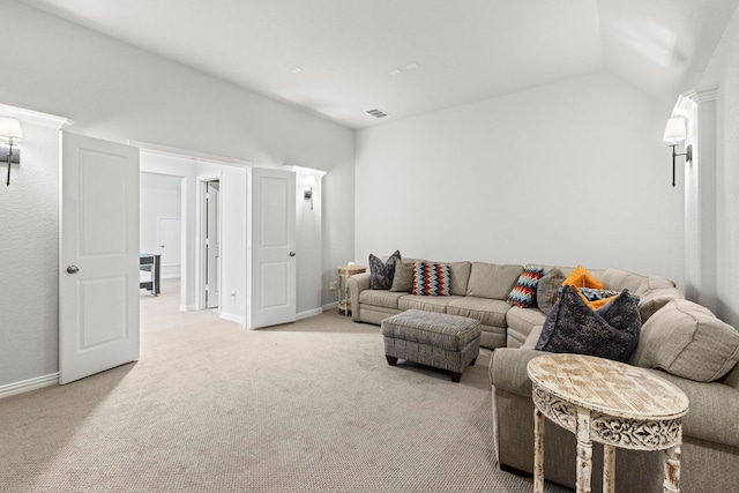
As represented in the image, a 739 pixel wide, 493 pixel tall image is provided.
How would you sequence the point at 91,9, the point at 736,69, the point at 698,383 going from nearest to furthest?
the point at 698,383, the point at 736,69, the point at 91,9

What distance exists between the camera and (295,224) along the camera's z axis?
5102mm

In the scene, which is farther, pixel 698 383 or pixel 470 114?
pixel 470 114

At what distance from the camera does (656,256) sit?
3.74m

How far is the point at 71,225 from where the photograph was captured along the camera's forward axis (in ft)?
9.78

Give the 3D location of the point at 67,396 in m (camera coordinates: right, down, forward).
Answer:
(-2.34, 1.17, 2.74)

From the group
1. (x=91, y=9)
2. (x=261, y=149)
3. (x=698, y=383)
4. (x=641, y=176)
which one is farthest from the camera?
(x=261, y=149)

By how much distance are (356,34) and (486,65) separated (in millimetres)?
1543

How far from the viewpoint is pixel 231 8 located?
2.91m

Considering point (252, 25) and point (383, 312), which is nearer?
point (252, 25)

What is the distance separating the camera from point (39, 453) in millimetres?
2025

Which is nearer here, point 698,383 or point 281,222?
point 698,383

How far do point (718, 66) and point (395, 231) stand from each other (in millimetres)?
4067

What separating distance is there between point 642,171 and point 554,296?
5.70 ft

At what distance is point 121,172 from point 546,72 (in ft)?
15.2

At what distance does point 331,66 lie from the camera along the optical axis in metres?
3.93

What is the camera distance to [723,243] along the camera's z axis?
230cm

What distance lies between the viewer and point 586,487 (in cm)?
126

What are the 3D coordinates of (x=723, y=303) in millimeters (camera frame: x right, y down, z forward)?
(2276, 364, 2268)

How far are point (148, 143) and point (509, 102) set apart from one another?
435cm

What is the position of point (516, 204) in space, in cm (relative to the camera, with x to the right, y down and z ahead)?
(194, -55, 465)

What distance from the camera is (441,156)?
529cm

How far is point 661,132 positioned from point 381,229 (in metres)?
3.76
